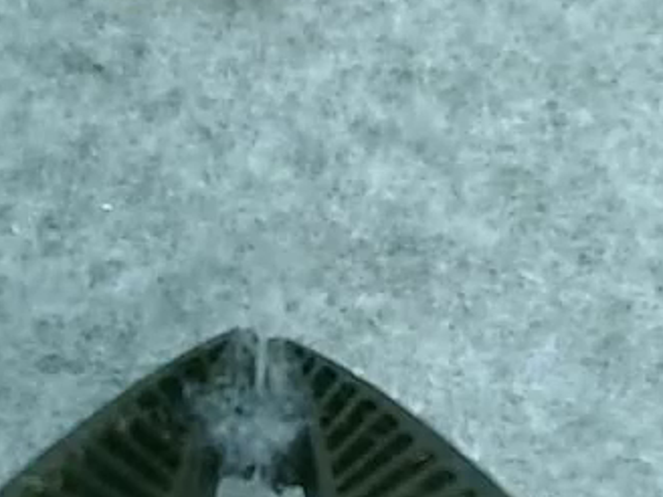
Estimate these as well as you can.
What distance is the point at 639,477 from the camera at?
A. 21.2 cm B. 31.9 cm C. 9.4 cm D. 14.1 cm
D
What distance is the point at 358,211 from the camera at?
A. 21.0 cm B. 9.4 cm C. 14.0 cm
C
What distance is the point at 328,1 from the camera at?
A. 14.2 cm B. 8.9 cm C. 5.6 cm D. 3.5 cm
A
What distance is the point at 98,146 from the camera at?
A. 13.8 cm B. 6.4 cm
A
